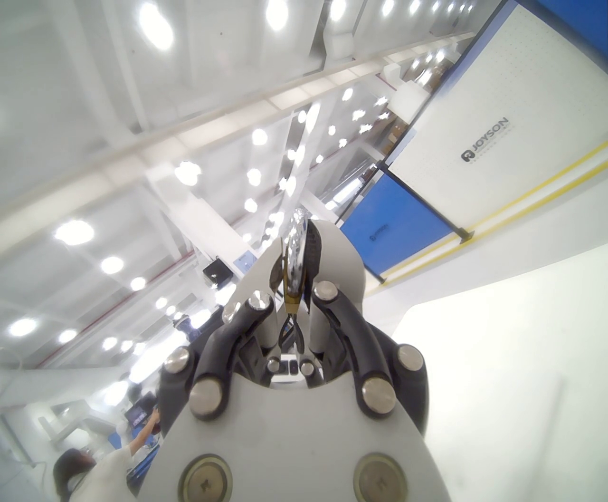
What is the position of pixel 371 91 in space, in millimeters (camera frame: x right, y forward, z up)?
(1741, 5795, 3871)

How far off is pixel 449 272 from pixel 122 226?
15.518ft

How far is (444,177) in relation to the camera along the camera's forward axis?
6.789 feet

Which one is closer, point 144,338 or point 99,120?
point 99,120

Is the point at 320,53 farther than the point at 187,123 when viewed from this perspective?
Yes

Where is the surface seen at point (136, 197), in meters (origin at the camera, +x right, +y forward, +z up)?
(-2.711, 3.585, 0.710)

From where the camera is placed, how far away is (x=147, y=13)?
7.545 feet

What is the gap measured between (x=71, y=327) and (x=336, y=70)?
7.447m

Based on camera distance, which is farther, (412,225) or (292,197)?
(292,197)

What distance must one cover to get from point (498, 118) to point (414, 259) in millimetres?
1738

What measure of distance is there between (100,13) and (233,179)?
10.043 ft

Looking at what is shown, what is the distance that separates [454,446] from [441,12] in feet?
29.933

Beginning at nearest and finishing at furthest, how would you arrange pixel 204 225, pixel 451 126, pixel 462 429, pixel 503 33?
pixel 462 429 < pixel 503 33 < pixel 451 126 < pixel 204 225

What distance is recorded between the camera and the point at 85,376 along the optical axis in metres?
4.495

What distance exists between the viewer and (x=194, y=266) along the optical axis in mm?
5780

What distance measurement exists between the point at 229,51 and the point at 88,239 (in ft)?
11.691

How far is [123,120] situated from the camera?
2929mm

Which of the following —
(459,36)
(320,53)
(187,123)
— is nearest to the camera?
(187,123)

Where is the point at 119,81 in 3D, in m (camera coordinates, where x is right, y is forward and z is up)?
(-2.252, 2.584, 1.953)

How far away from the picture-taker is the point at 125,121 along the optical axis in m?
2.951

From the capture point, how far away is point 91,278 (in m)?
3.938

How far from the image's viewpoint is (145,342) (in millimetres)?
5648

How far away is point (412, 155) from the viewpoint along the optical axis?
212.8cm
